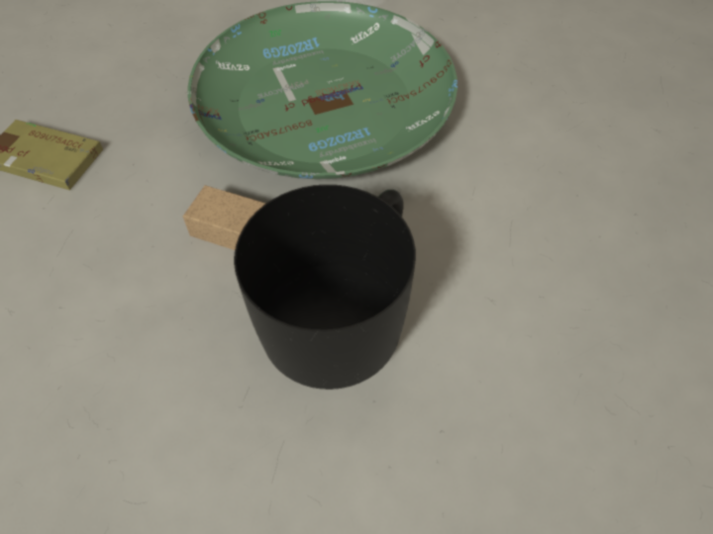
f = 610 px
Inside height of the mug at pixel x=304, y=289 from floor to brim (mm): 75
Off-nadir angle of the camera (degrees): 35
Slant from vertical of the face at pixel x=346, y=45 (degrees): 70
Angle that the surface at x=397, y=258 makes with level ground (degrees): 88
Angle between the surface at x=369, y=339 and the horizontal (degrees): 89
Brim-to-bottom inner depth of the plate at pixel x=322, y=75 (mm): 24
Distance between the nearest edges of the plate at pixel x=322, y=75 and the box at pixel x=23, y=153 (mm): 75
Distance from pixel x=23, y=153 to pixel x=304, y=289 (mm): 249
